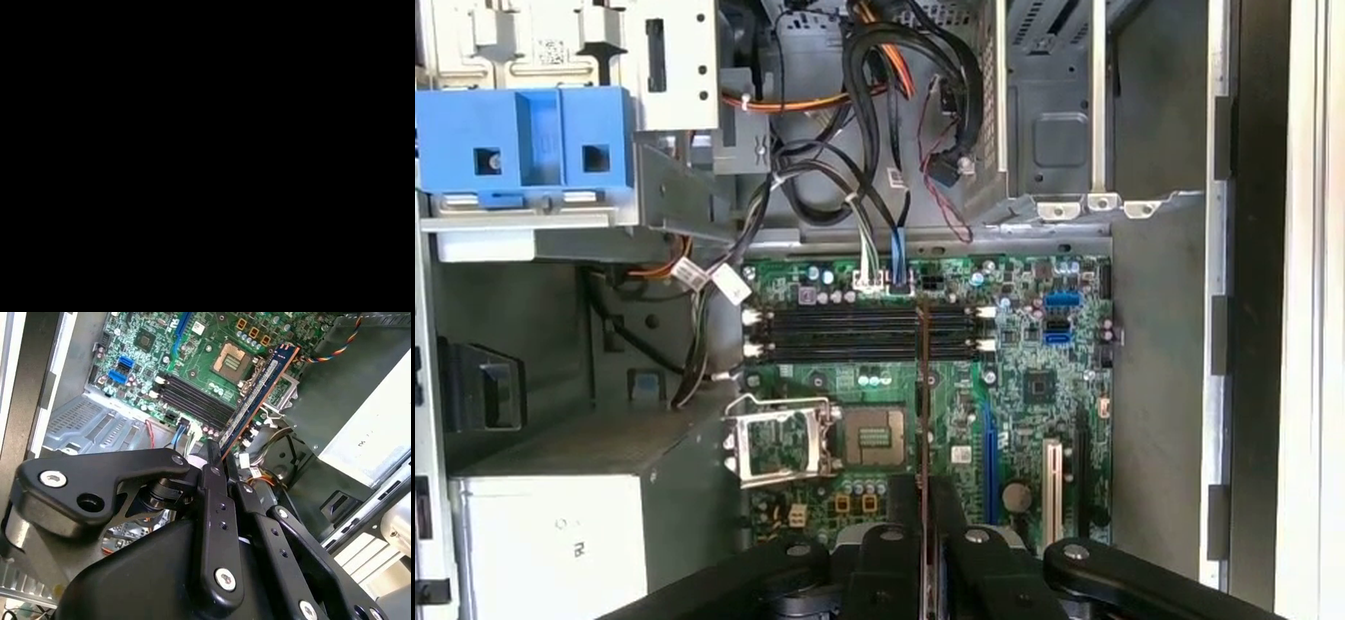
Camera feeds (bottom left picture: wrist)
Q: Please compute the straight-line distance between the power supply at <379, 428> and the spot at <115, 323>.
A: 31.5 centimeters.
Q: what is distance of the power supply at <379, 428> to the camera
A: 23.5 centimeters.
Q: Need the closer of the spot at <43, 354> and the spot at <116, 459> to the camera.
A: The spot at <116, 459>.
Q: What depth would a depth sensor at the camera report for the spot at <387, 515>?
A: 48.0 centimeters.
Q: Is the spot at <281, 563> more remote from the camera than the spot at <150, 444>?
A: No.
